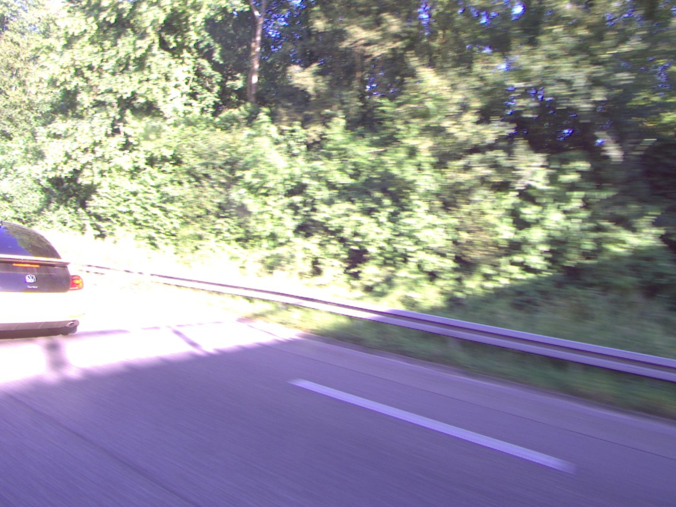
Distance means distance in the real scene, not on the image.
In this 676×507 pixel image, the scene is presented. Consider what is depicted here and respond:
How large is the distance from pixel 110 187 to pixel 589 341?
19.3 metres

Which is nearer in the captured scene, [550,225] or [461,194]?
[550,225]

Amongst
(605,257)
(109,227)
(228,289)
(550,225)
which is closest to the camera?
(605,257)

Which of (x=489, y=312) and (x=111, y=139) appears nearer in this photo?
(x=489, y=312)

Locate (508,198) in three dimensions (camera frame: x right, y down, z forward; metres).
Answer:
(4.38, -1.35, 11.44)

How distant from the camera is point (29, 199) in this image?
22077mm

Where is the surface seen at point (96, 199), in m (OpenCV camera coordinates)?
(-10.31, -2.19, 19.25)

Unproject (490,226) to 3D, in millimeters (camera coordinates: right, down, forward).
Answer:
(3752, -630, 10962)

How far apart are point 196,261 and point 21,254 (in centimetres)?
970

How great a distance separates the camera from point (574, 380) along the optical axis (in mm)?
6774

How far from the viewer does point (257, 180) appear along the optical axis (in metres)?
14.3

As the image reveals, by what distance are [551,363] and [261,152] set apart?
10.3 m

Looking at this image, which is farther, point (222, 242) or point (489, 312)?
point (222, 242)

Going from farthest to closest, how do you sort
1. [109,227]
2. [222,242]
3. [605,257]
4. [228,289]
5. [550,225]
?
1. [109,227]
2. [222,242]
3. [228,289]
4. [550,225]
5. [605,257]

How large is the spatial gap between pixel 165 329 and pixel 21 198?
1997 centimetres

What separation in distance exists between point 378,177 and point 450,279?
3.23 metres

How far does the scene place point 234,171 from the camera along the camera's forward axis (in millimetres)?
15902

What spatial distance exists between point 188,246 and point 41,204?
10378mm

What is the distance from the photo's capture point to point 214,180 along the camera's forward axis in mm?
15994

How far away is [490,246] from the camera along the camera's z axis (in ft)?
35.7

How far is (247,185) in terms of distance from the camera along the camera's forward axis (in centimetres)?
1514

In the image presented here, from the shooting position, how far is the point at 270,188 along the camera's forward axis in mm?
14799

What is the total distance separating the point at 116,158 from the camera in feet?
65.8
